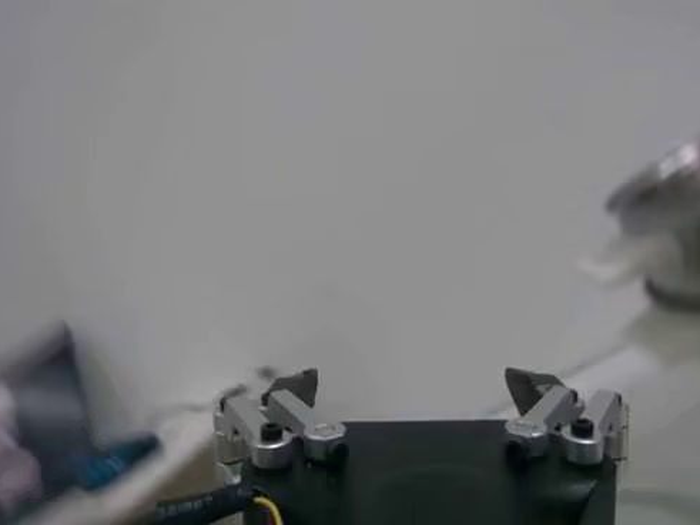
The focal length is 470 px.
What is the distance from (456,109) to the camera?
0.637 m

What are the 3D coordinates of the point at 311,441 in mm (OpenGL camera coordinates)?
(-12, -59, -154)

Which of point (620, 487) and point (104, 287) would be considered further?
point (104, 287)

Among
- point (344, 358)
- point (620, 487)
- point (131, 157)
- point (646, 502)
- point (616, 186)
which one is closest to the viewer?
point (646, 502)

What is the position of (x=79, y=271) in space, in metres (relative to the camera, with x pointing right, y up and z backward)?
(-0.443, -0.015, -0.803)

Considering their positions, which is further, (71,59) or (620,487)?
(71,59)

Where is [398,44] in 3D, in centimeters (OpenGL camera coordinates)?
(6.9, 30.4, -65.3)

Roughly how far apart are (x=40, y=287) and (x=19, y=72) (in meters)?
0.349

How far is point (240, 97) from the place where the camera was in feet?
2.342

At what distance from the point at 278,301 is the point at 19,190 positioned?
1.581 feet

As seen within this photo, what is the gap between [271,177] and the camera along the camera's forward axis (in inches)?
27.96

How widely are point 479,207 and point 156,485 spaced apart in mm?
503

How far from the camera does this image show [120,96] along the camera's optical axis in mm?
761

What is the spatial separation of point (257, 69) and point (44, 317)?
1.801 ft

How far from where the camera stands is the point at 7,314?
2.765 feet

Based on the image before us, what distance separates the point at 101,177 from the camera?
778 millimetres

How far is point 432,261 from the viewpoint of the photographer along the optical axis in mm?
661

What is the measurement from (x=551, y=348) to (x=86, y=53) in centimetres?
83.8

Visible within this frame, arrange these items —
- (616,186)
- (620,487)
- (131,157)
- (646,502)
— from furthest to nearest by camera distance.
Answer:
(131,157)
(616,186)
(620,487)
(646,502)

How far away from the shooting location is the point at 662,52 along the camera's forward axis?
564 mm

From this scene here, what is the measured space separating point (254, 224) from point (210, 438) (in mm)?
310

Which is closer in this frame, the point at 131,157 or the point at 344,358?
the point at 344,358

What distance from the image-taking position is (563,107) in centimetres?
60.0
